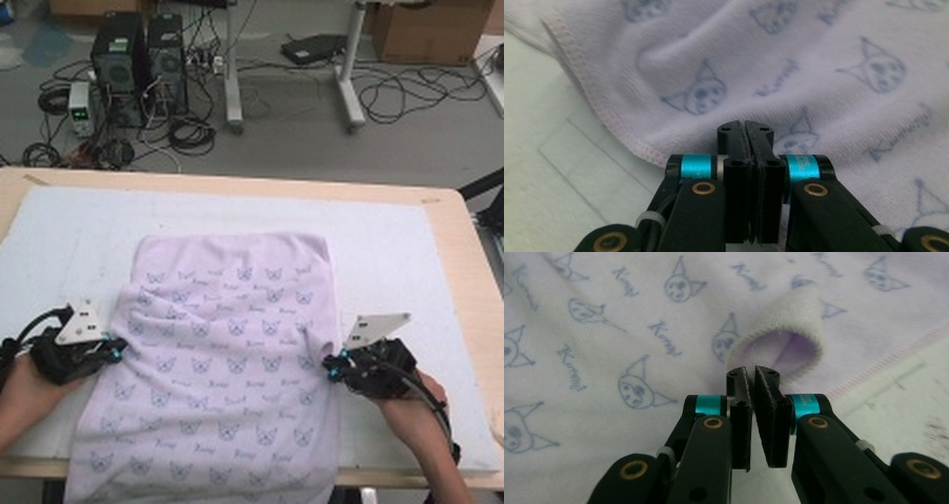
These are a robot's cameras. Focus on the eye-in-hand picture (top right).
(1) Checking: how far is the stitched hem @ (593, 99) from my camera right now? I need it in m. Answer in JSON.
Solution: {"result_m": 0.105}
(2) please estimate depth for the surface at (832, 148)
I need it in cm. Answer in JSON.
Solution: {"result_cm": 9.8}
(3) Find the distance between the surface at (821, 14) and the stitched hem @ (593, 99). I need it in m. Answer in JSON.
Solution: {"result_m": 0.116}
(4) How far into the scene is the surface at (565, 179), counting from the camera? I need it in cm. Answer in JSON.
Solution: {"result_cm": 11.9}
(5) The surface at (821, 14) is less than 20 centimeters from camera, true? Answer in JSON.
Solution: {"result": true}
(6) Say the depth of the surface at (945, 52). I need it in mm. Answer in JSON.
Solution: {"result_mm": 116}
